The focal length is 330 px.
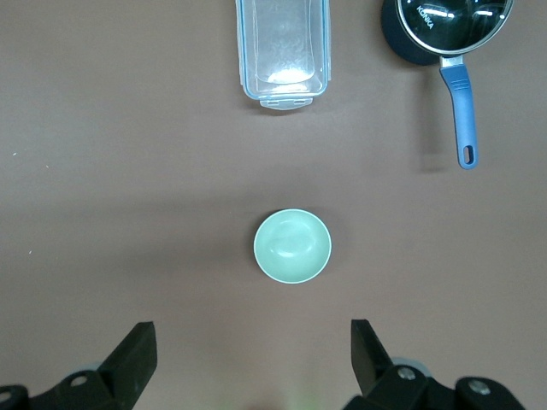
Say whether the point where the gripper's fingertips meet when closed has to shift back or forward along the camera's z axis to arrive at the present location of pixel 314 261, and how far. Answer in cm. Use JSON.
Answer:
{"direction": "forward", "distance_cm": 44.4}

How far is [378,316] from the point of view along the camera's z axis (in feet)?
2.138

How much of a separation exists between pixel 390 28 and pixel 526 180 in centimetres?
37.8

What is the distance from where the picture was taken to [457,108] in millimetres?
508

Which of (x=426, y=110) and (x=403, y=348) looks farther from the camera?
(x=403, y=348)

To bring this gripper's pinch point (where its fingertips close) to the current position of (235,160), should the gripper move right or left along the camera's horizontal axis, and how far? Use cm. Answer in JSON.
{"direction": "left", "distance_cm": 6.2}

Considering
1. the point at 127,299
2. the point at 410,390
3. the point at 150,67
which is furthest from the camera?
the point at 127,299

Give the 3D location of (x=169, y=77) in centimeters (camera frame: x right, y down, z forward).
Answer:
(-18.4, -22.4, 57.0)

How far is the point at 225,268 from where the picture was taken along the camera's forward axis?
63.1 cm

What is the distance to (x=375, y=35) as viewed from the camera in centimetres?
56.4

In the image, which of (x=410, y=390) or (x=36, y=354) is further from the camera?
(x=36, y=354)

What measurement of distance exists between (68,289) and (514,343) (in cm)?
89.3

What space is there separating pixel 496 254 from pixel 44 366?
919 mm

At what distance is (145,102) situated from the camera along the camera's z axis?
577mm

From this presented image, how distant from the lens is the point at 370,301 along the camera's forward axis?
0.646m

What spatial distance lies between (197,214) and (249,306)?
20.5 cm

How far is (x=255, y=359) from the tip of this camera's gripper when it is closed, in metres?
0.558

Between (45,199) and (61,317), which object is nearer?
(45,199)

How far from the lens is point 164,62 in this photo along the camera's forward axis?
22.28 inches

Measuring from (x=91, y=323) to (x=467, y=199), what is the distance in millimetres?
760

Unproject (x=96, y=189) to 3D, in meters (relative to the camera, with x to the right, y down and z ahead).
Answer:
(-0.328, -0.031, 0.600)

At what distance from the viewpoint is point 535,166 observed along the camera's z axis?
606mm

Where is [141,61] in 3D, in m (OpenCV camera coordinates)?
(-0.231, -0.249, 0.565)

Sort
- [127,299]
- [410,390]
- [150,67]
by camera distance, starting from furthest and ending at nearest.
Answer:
1. [127,299]
2. [150,67]
3. [410,390]

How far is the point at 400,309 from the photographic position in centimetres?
65.0

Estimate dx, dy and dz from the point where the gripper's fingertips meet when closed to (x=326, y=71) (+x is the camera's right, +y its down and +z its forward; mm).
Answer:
(89, -269, 348)

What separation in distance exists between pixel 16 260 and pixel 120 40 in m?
0.450
